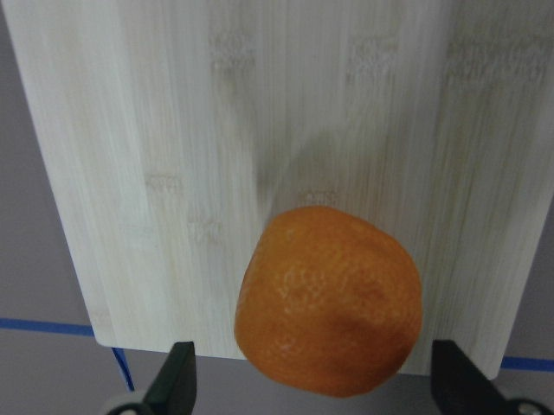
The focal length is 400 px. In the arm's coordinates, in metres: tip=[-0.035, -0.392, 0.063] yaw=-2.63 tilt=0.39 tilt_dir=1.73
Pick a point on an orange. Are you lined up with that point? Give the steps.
Orange: at (327, 317)
Where the gripper would land: (310, 352)
Gap right in the picture ≈ 0.006 m
Gap up in the picture ≈ 0.029 m
Picture right, in the arm's axes = (cos(yaw), sin(yaw)) = (cos(-2.63), sin(-2.63)) = (-0.872, -0.490)
Picture up, in the arm's axes = (-sin(yaw), cos(yaw)) = (0.490, -0.872)
Move = gap right × picture right + gap up × picture up = 0.006 × (-0.872, -0.490) + 0.029 × (0.490, -0.872) = (0.009, -0.028) m
New position = tip + move = (-0.035, -0.392) + (0.009, -0.028) = (-0.026, -0.420) m
Length of the move = √(0.009² + (-0.028)²) = 0.029 m
Lined up (within 0.02 m)? 0.029 ≥ 0.02, so no
